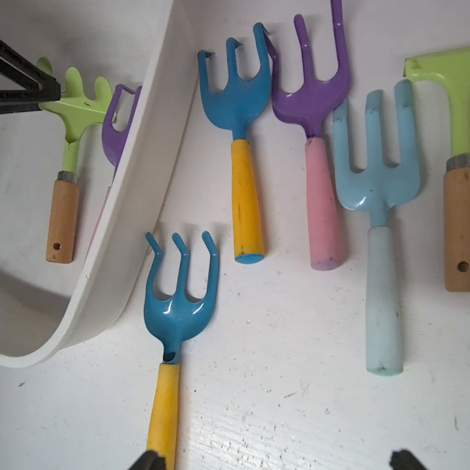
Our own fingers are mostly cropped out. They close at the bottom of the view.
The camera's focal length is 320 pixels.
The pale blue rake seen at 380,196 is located 21.0 cm from the end effector's fingertips.
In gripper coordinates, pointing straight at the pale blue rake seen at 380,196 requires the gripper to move up.
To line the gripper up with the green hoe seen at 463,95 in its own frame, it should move 13.4 cm right and 9.6 cm up.
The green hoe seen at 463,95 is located 25.7 cm from the end effector's fingertips.
